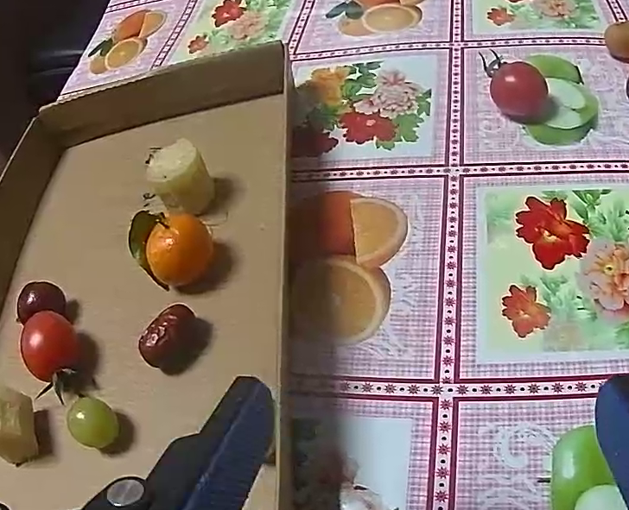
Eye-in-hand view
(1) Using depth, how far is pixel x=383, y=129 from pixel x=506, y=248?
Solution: 11.1 cm
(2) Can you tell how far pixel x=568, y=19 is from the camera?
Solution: 32.1 cm
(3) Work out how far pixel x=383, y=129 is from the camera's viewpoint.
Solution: 30.2 cm
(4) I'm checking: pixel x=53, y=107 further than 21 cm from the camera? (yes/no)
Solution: yes
